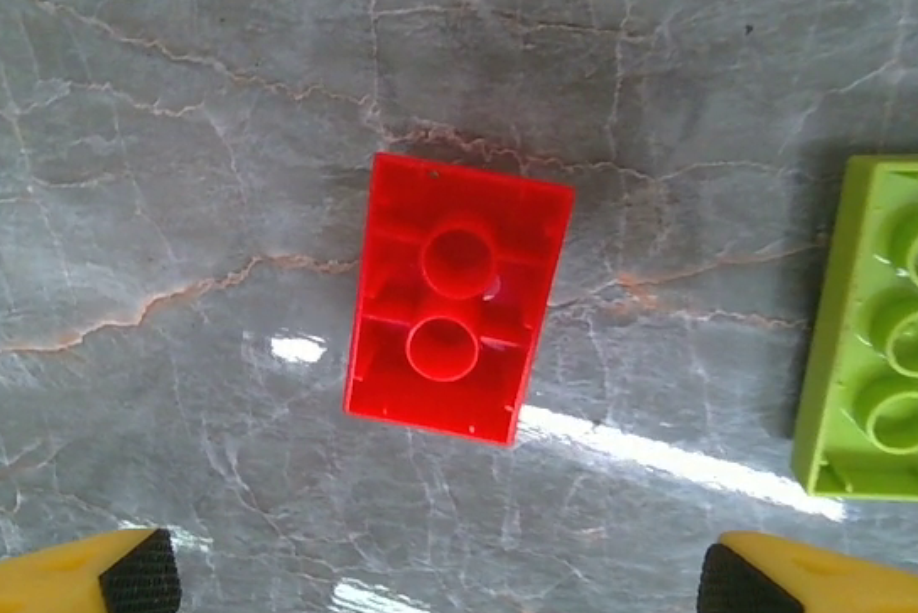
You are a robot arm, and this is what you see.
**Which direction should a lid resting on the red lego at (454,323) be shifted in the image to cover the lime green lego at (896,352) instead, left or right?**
right

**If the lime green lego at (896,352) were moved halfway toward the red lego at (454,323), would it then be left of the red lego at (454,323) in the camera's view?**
no

